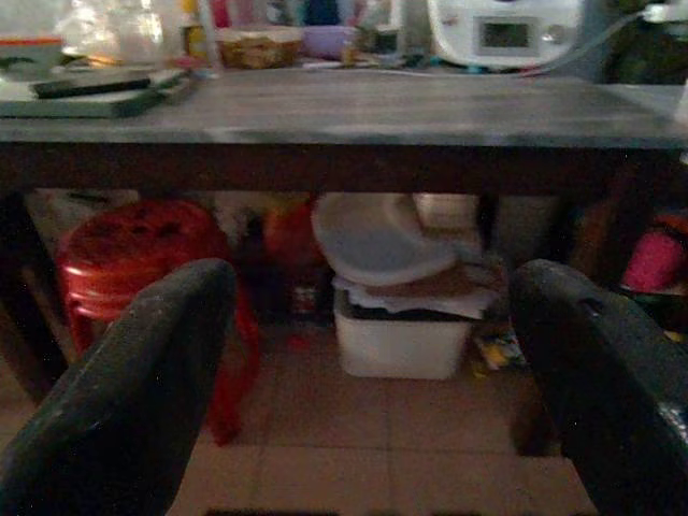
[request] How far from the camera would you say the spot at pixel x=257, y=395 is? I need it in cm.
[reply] approx. 102.7 cm
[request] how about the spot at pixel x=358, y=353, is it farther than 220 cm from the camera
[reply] no
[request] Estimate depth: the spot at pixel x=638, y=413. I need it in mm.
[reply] approx. 61 mm
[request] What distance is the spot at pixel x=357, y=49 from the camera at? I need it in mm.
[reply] approx. 954 mm
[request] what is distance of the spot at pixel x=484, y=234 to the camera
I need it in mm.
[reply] approx. 1138 mm
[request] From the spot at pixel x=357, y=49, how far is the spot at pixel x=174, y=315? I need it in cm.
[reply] approx. 99.7 cm
